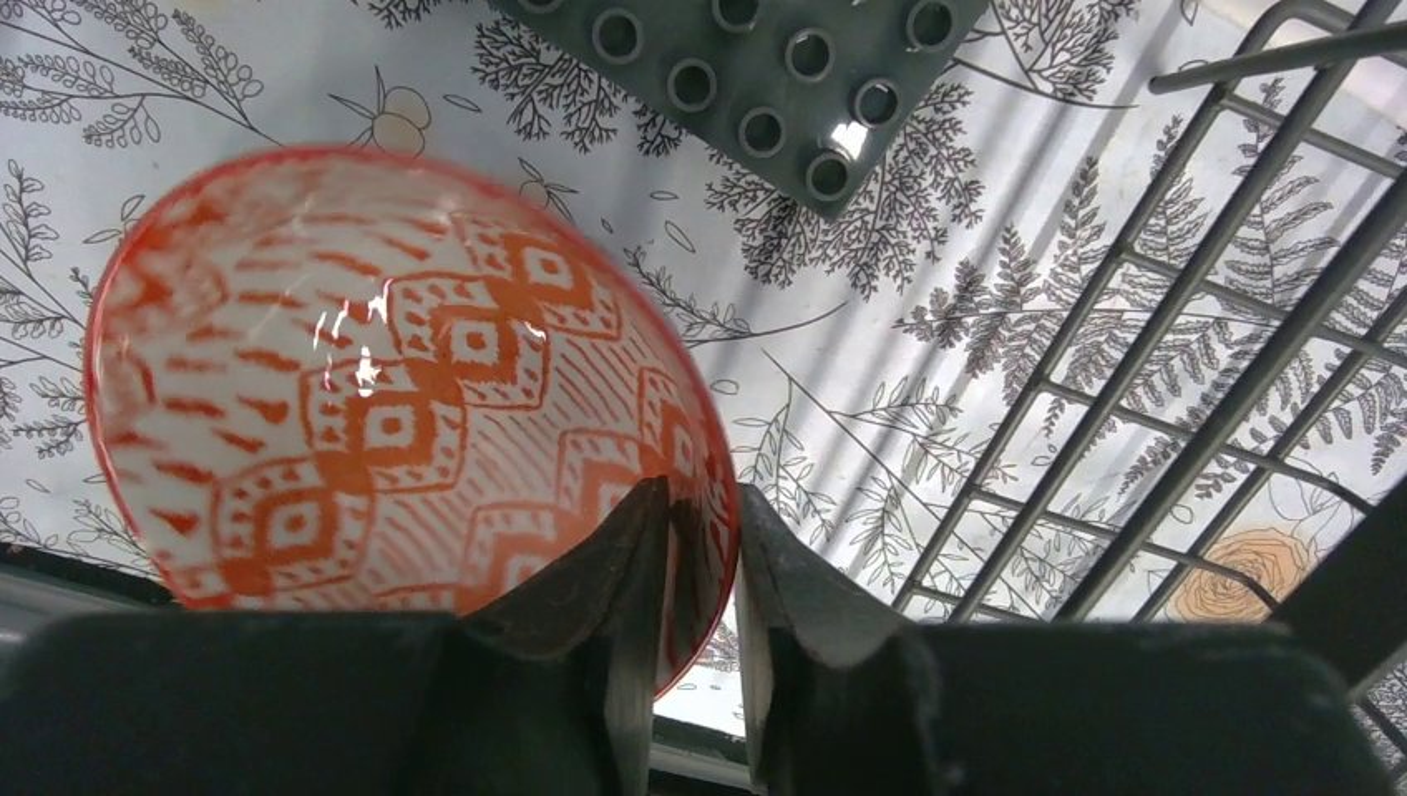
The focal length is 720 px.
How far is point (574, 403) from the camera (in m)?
0.153
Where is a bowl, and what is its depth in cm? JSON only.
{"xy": [394, 385], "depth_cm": 15.3}
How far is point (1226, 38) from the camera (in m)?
0.141
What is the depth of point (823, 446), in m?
0.186
